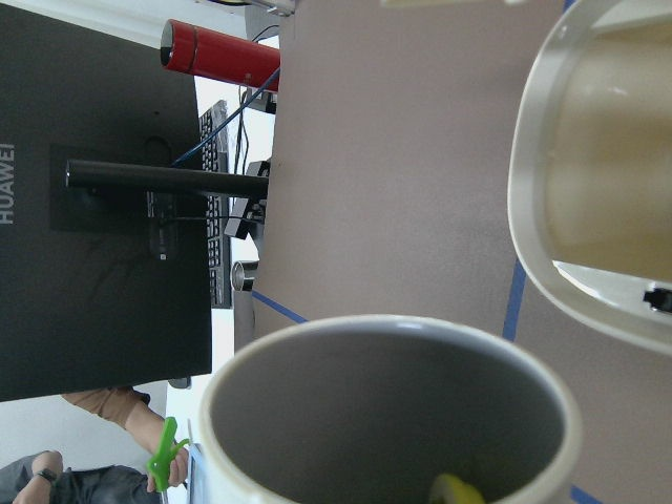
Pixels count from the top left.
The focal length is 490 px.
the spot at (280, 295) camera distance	24.8 inches
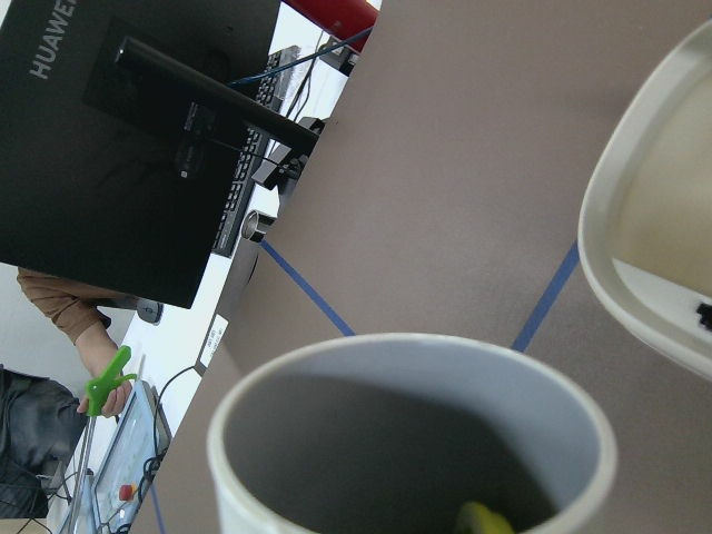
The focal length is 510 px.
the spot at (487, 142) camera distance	17.2 inches
